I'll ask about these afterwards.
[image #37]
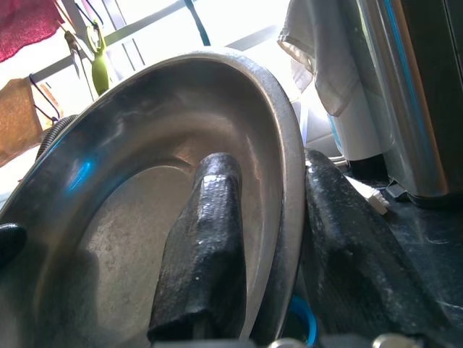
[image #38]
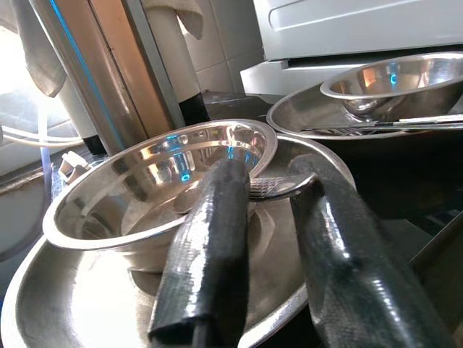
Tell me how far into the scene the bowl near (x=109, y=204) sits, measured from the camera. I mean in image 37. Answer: Around 20.1 centimeters
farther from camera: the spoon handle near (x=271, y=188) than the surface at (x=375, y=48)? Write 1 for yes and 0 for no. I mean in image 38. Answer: 0
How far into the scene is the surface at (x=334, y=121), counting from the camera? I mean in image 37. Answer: Around 37.0 centimeters
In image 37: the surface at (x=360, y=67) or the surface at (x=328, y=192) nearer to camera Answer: The surface at (x=328, y=192)
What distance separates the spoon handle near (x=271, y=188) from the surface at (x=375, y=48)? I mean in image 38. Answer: Around 34.0 centimeters
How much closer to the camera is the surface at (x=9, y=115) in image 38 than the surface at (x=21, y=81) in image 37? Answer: 7.8 centimeters
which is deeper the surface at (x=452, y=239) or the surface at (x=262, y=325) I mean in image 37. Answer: The surface at (x=452, y=239)
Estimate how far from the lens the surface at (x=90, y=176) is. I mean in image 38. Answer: Around 19.9 centimeters
